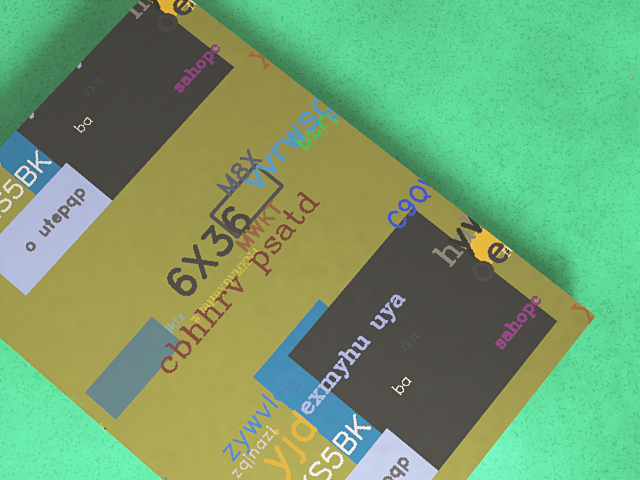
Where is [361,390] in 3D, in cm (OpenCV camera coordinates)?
(1.6, 5.8, 46.2)

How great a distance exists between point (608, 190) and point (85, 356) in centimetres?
22.4

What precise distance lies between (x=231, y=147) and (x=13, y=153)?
89 millimetres

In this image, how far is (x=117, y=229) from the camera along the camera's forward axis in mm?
479

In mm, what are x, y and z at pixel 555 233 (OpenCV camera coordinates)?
(97, -3, 496)

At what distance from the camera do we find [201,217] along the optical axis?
480 millimetres

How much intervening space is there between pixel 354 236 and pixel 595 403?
0.117m

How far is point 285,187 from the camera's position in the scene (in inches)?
19.02

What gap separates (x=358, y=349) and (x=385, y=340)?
0.037ft

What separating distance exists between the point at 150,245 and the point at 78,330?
44 mm

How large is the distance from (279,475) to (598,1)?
9.70 inches

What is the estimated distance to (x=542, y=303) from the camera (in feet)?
1.545

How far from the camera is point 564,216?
0.498m

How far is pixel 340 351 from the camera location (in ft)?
1.529

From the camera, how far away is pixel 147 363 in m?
0.465

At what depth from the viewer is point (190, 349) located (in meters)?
0.466

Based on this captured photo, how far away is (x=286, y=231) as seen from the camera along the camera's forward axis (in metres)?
0.478

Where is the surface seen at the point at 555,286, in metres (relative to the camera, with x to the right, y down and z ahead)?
(0.093, 0.018, 0.473)
